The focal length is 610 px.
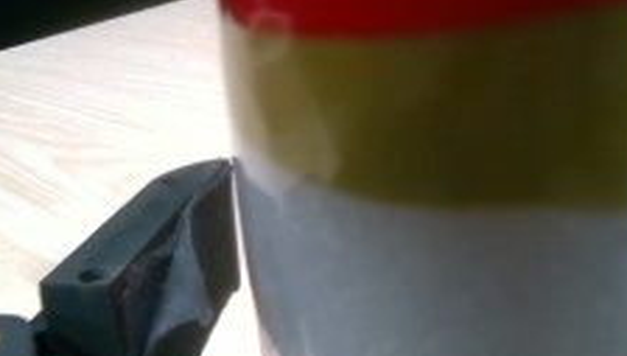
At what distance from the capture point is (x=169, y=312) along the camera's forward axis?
0.237 ft

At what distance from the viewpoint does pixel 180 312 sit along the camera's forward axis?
0.073 metres

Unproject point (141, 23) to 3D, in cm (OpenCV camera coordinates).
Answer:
(-15.9, -14.6, 59.5)

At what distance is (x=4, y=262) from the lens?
0.283 metres

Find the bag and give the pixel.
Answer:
(457,96)

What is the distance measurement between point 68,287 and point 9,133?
1.229 feet

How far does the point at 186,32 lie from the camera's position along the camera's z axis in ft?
1.810

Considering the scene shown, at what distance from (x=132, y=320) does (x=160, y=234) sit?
0.012m

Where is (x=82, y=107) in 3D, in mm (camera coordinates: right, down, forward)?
(-149, -47, 424)

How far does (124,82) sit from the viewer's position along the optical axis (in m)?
0.456

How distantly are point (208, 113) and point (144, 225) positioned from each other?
31.7cm

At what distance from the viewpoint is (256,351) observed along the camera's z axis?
20.5 cm

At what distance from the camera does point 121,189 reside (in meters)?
0.323

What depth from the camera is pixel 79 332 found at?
0.222ft
